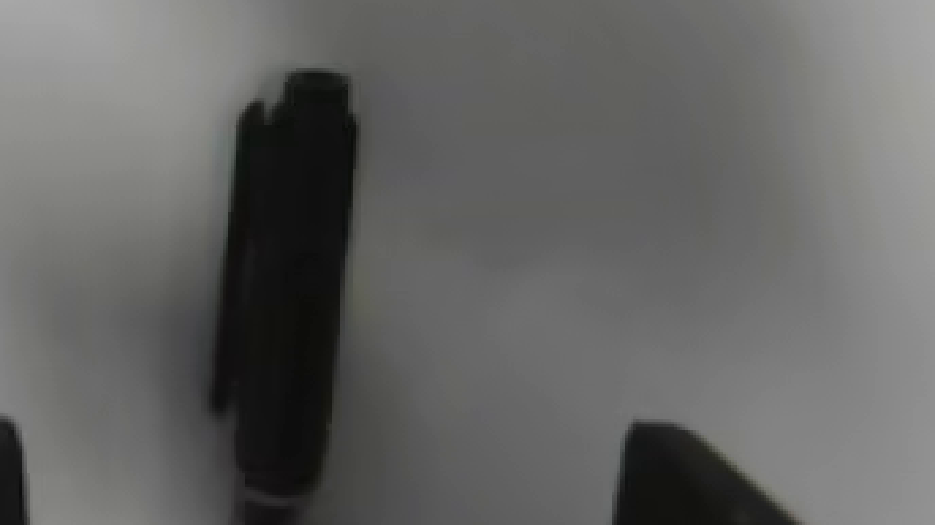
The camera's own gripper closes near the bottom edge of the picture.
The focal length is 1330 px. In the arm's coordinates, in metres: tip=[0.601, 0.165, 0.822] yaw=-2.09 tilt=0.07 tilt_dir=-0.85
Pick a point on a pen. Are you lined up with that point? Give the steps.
Pen: pixel (278, 314)
Where the gripper would land: (303, 348)
Error right in the picture ≈ -0.003 m
Error up in the picture ≈ 0.004 m
Picture right, in the arm's axes = (cos(yaw), sin(yaw)) = (cos(-2.09), sin(-2.09)) = (-0.496, -0.868)
Picture up, in the arm's axes = (-sin(yaw), cos(yaw)) = (0.868, -0.496)
Move = error right × picture right + error up × picture up = -0.003 × (-0.496, -0.868) + 0.004 × (0.868, -0.496) = (0.005, 0.001) m
New position = tip + move = (0.601, 0.165) + (0.005, 0.001) = (0.606, 0.166) m
Distance to move = √(0.005² + 0.001²) = 0.005 m
Lined up (within 0.02 m)? 0.005 < 0.02, so yes
